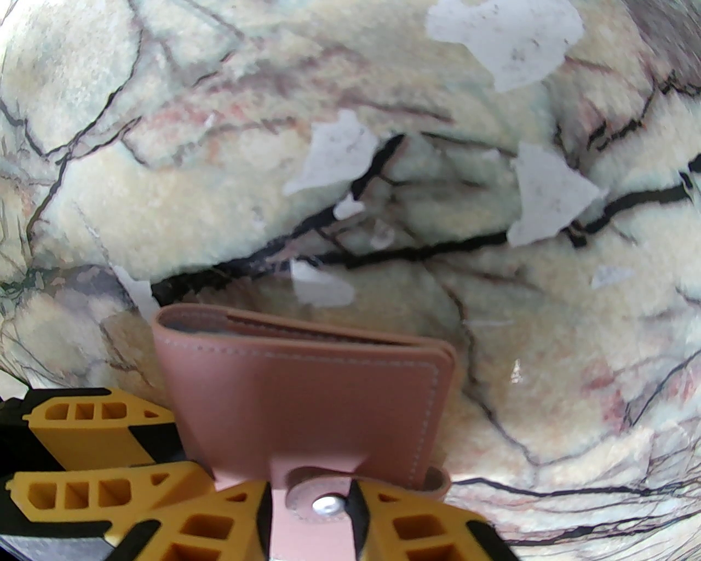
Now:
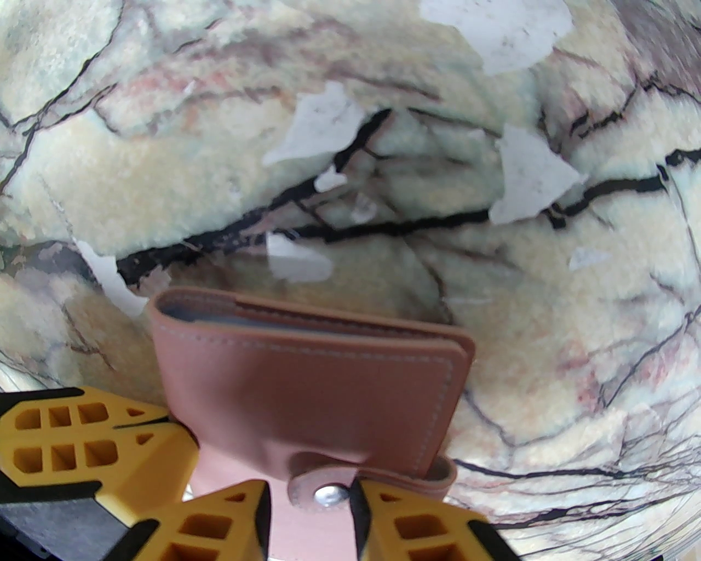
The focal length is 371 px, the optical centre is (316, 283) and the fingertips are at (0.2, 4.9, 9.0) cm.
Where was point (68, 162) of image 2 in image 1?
[100, 192]
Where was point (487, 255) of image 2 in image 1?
[507, 277]
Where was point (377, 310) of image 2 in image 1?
[399, 333]
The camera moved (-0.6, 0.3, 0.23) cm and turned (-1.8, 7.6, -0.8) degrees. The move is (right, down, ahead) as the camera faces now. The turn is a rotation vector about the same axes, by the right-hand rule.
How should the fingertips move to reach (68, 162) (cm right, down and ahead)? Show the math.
Match in image 1: (100, 192)
Lens distortion: too large to triangulate
Depth ≈ 8.4 cm
Right of the camera ≈ -7.2 cm
Down from the camera ≈ -3.5 cm
From the fingertips = (right, down, depth) − fingertips = (-7.2, -3.5, 8.4) − (0.2, 4.9, 9.0) = (-7.4, -8.4, -0.6) cm
Would the fingertips close on that exact spot? no
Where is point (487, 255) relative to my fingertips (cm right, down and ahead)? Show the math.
Match in image 1: (507, 277)
Lens distortion: too large to triangulate
Depth ≈ 7.3 cm
Right of the camera ≈ 3.7 cm
Down from the camera ≈ -0.6 cm
From the fingertips = (right, down, depth) − fingertips = (3.7, -0.6, 7.3) − (0.2, 4.9, 9.0) = (3.5, -5.5, -1.7) cm
Would the fingertips close on that exact spot? no
